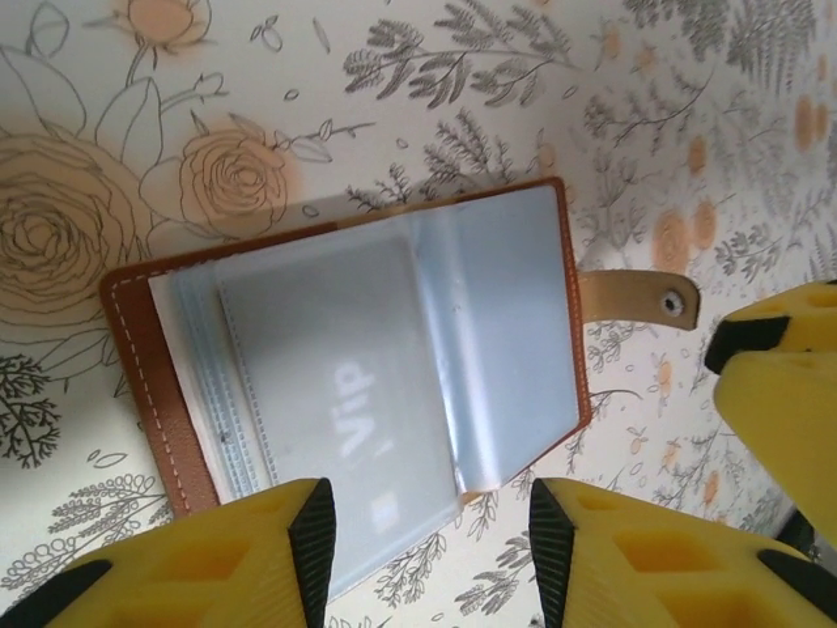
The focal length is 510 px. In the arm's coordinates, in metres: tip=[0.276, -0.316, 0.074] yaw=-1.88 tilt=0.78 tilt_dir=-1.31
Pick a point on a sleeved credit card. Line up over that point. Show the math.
Sleeved credit card: pixel (327, 380)
Going straight down, the gripper lands at: (313, 442)
Gap right in the image ≈ 0.004 m
Gap up in the image ≈ 0.016 m
Image right, in the arm's axes = (cos(yaw), sin(yaw)) = (cos(-1.88), sin(-1.88)) = (-0.304, -0.953)
Image up, in the arm's axes = (-sin(yaw), cos(yaw)) = (0.953, -0.304)
Move = gap right * image right + gap up * image up = 0.004 * (-0.304, -0.953) + 0.016 * (0.953, -0.304) = (0.014, -0.009) m
New position = tip + move = (0.276, -0.316) + (0.014, -0.009) = (0.290, -0.325) m
Distance to move = sqrt(0.014^2 + (-0.009)^2) = 0.017 m
Lined up already (within 0.02 m)? 0.017 < 0.02, so yes
